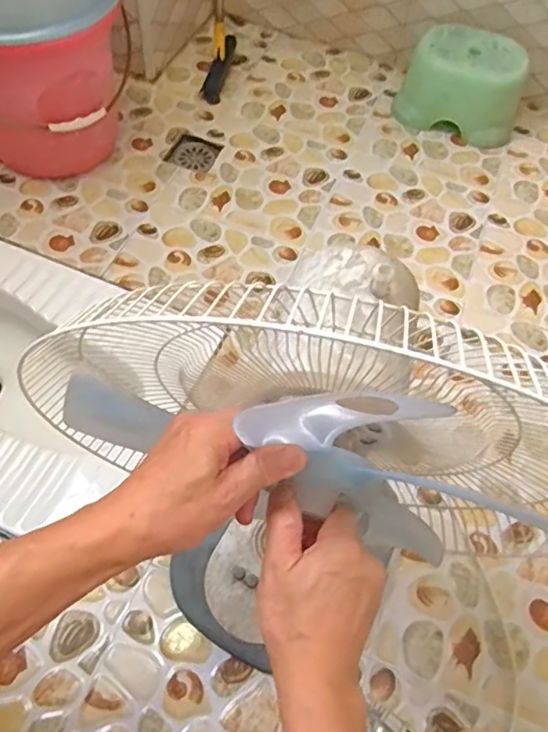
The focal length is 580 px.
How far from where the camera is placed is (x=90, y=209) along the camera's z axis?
3.515 ft

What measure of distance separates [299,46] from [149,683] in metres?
1.35

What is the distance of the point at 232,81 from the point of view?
1.29 metres

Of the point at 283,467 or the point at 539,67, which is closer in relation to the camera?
the point at 283,467

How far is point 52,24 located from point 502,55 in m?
0.85

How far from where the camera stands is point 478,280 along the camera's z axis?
1.04 m

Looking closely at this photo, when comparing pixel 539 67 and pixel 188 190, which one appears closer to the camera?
pixel 188 190

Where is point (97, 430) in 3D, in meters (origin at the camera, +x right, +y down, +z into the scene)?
(-0.125, 0.046, 0.413)

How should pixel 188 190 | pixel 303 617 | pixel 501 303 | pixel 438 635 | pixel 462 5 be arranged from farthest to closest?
pixel 462 5 → pixel 188 190 → pixel 501 303 → pixel 438 635 → pixel 303 617

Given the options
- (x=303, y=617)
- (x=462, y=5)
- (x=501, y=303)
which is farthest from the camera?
(x=462, y=5)

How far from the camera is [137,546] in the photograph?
0.33m

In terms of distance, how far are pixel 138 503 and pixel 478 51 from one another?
1201 mm

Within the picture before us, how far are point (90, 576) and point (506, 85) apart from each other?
121.3 cm

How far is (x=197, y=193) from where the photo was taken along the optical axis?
1.12 metres

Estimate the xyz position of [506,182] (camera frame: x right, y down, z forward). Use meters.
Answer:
(0.472, -0.374, 1.186)

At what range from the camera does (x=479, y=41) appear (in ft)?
3.94

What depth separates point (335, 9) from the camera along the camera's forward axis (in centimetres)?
133.8

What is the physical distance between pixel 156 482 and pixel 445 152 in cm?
110.4

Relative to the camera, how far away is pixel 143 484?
348 millimetres

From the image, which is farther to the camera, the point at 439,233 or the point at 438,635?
the point at 439,233

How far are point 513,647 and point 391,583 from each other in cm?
16.2

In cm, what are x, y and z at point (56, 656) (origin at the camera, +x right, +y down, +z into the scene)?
(-25.7, 34.3, 68.9)

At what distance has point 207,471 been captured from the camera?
13.68 inches
